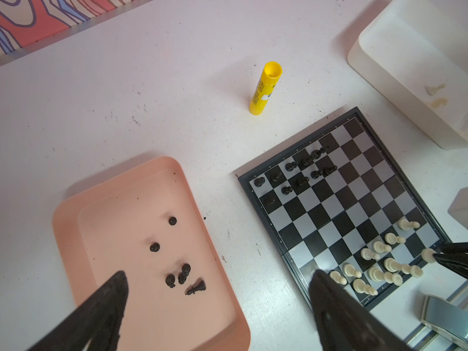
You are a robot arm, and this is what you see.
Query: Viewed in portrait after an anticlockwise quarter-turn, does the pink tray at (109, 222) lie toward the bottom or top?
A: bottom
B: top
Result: A
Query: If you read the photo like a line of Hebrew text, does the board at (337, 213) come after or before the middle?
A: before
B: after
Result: A
